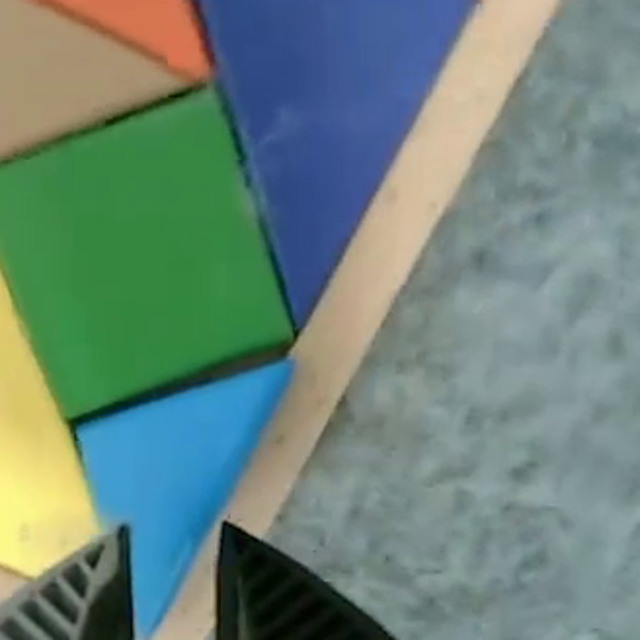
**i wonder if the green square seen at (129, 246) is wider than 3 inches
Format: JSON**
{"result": false}

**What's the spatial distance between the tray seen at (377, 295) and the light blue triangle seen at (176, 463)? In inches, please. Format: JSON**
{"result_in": 1.5}

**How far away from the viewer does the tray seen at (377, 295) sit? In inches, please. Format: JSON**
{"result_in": 4.9}

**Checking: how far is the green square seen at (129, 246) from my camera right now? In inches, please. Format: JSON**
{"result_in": 4.7}

